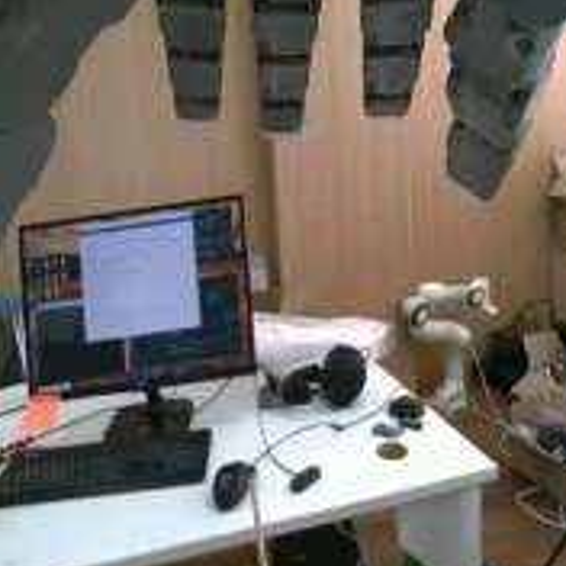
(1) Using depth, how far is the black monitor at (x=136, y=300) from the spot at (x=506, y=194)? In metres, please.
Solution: Around 2.710 m.
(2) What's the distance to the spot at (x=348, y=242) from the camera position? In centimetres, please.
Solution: Around 270.4 cm.
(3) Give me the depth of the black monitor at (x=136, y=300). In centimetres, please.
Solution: Around 102.3 cm.
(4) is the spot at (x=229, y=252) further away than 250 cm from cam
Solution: No.
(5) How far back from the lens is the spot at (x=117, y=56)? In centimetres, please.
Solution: Around 253.7 cm.
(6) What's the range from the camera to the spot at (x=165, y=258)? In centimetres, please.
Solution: Around 102.8 cm.
